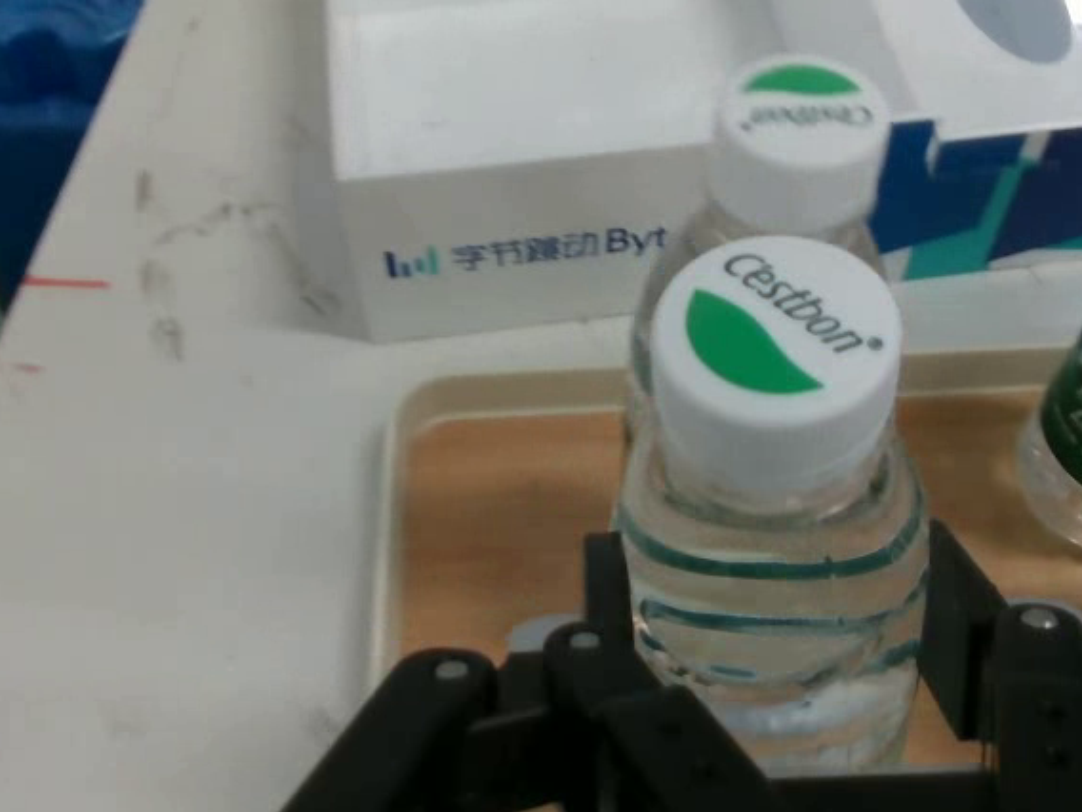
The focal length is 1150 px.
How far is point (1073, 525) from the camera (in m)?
0.357
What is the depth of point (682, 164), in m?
0.375
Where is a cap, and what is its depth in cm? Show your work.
Pixel: (804, 122)
Opposite edges: (715, 127), (883, 163)
Span in pixels = √((883 - 715)² + (163 - 127)²) = 172 px
Real span ≈ 3.1 cm
Distance from the camera = focal length · real span / span in pixels = 1150 · 3.1 / 172 = 20.7 cm
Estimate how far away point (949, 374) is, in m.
0.407
